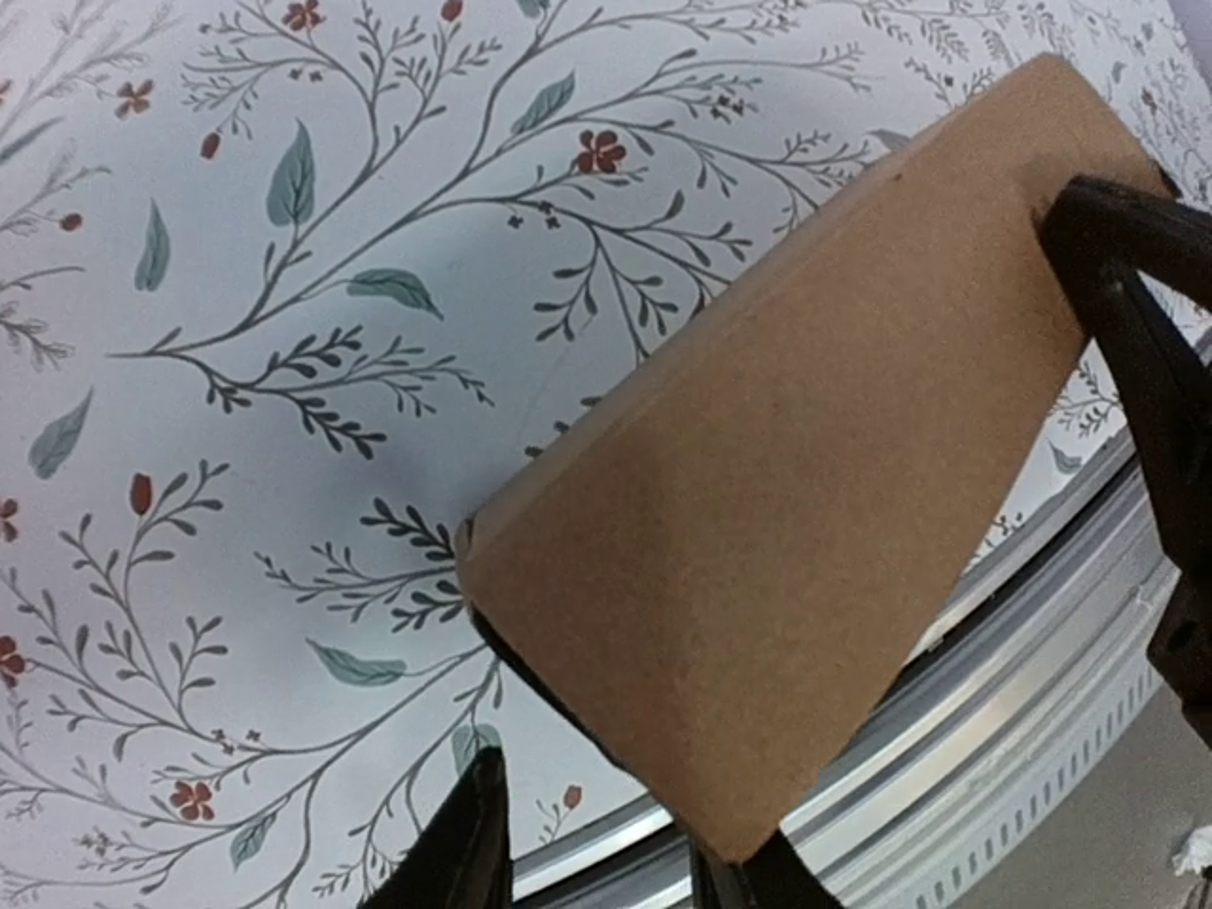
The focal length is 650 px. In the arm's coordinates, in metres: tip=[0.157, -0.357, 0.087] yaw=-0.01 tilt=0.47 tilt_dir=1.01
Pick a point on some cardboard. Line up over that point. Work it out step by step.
Cardboard: at (726, 559)
Going straight down, the gripper lands at: (523, 623)
Gap right in the image ~ 0.018 m
Gap up in the image ~ 0.036 m
Image right, in the arm's axes = (cos(yaw), sin(yaw)) = (cos(-0.01), sin(-0.01)) = (1.000, -0.010)
Image up, in the arm's axes = (-sin(yaw), cos(yaw)) = (0.010, 1.000)
Move = gap right * image right + gap up * image up = 0.018 * (1.000, -0.010) + 0.036 * (0.010, 1.000) = (0.018, 0.036) m
Goal = tip + move = (0.157, -0.357) + (0.018, 0.036) = (0.175, -0.321) m
Distance to move = sqrt(0.018**2 + 0.036**2) = 0.040 m
Lined up before the move (within 0.02 m)? 0.040 >= 0.02, so no
